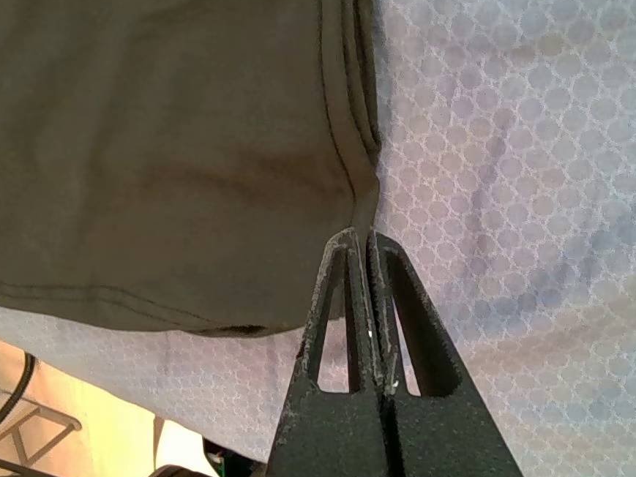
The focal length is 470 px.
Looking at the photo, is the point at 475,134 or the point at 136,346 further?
the point at 136,346

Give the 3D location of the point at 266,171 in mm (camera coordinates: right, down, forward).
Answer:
(-19, -24, 172)

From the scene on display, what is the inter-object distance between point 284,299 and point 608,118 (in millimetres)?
124

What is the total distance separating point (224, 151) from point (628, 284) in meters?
0.141

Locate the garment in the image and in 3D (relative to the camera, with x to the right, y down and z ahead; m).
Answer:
(96, 140), at (-0.089, -0.039, 0.189)

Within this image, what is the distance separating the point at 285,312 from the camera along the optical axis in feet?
0.610

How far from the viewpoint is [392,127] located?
0.160m

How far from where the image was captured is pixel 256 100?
0.168 meters

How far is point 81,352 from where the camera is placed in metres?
0.261

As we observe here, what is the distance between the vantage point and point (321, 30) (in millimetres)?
150

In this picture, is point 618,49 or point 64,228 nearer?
point 618,49

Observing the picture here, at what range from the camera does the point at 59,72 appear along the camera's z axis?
0.189 m

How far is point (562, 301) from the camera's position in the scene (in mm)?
152

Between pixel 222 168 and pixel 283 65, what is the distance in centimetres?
4.2

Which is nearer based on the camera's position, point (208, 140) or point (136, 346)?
point (208, 140)

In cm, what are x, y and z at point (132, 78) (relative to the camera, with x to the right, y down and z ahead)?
(-7.0, -6.0, 17.8)

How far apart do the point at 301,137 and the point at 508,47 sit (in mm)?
71

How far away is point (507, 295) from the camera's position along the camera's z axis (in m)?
0.160
